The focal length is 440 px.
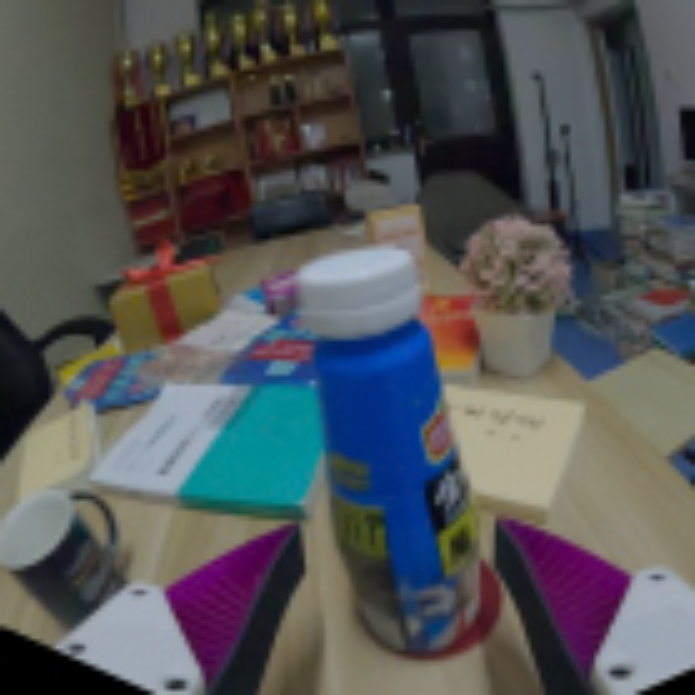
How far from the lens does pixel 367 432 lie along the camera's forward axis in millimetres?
148

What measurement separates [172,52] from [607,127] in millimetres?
3520

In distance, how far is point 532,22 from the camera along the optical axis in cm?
251.0

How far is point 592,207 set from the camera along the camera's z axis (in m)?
3.163

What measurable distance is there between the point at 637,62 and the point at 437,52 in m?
1.519

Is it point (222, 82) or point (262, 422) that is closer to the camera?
point (262, 422)

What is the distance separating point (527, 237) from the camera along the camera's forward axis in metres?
0.377

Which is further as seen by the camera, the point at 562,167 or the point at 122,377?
the point at 562,167

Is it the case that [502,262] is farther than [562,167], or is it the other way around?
[562,167]

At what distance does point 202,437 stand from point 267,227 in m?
1.973

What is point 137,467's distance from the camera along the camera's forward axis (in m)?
0.406

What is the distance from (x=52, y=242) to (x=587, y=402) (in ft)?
8.618

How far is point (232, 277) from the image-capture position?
3.863 ft

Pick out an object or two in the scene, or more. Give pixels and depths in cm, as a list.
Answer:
- cup (57,552): 20.1 cm
- teal folder (277,442): 40.3 cm
- small potted plant (517,292): 38.3 cm
- wooden table (587,442): 32.9 cm
- blue plastic bottle (397,462): 15.1 cm

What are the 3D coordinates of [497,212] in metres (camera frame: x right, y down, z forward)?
(0.940, -0.874, 2.588)

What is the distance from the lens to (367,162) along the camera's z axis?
10.142 feet

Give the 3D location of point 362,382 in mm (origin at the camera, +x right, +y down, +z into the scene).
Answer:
(5, 11, 142)

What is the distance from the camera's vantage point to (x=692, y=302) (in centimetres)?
144.6
